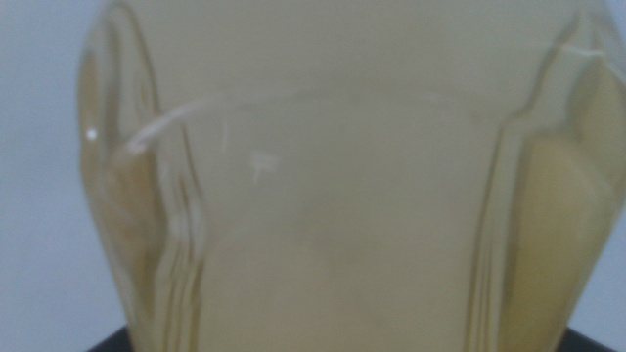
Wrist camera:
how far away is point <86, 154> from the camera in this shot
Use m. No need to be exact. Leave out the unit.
0.24
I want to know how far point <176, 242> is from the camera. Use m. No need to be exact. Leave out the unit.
0.21
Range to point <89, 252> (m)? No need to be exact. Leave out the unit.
0.23
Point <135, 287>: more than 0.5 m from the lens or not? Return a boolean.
False
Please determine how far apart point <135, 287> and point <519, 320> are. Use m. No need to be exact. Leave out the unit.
0.18
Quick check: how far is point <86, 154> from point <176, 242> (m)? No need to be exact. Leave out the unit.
0.08
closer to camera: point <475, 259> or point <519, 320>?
point <519, 320>
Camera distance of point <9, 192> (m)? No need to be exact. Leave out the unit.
0.23
